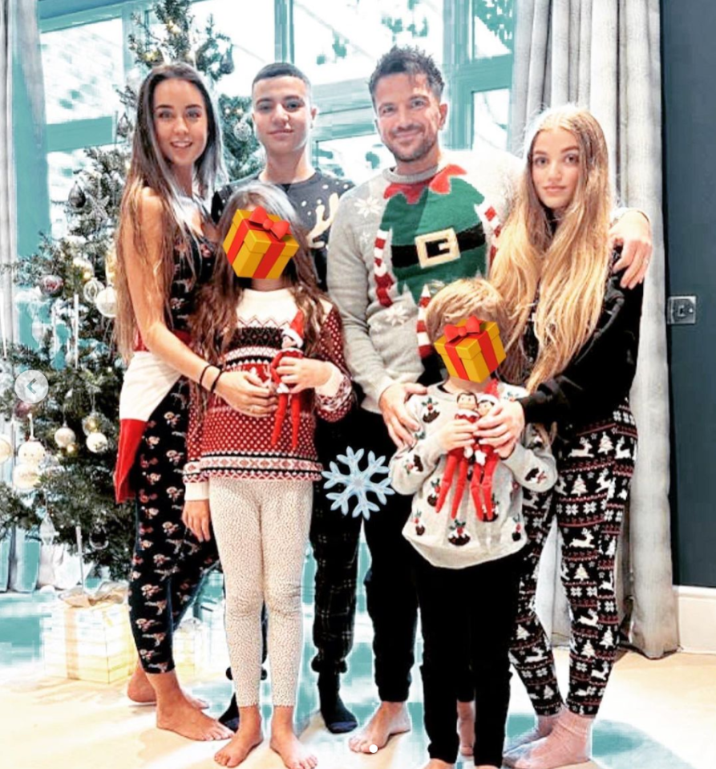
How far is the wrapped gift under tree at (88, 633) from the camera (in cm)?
274.4
